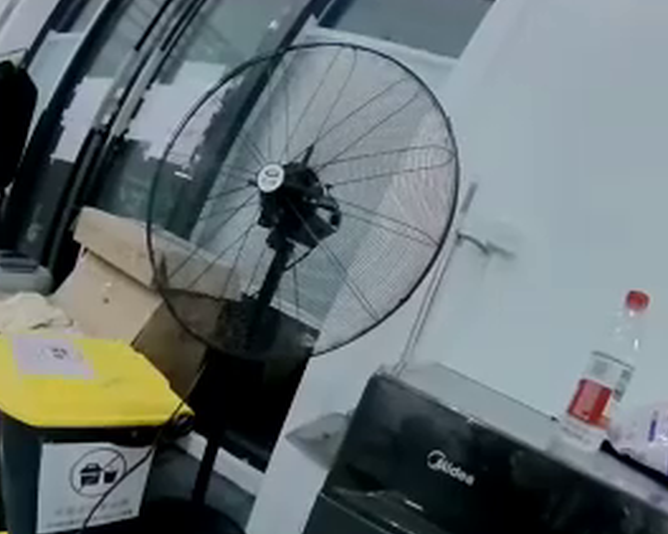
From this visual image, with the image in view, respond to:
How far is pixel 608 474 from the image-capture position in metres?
0.27

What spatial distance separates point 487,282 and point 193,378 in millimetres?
1086

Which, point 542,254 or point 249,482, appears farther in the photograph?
point 249,482

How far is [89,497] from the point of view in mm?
656

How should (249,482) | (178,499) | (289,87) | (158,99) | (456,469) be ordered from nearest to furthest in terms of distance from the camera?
(456,469)
(178,499)
(249,482)
(289,87)
(158,99)

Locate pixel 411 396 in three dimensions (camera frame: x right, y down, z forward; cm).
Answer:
(6.7, 11.3, 32.3)

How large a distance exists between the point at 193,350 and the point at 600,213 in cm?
140.7

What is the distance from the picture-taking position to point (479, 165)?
1110mm

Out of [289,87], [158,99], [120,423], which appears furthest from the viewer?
[158,99]

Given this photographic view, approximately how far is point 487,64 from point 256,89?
3.352ft

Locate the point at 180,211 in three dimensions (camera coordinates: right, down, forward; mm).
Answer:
(-676, -265, 1795)

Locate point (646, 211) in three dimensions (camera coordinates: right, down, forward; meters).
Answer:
(0.877, -0.233, 0.928)

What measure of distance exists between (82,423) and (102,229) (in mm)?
870

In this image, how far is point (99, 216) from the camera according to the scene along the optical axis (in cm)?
140.3

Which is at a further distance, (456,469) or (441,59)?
(441,59)

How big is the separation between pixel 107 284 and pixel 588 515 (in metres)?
1.43

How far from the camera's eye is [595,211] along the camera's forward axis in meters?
0.98

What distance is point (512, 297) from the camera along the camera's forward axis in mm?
986

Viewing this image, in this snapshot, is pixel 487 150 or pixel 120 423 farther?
pixel 487 150

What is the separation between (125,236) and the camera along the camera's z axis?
128.7cm

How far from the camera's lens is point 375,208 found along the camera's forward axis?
42.80 inches

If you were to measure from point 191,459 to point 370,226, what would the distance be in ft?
4.22

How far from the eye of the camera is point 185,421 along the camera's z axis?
2.596ft
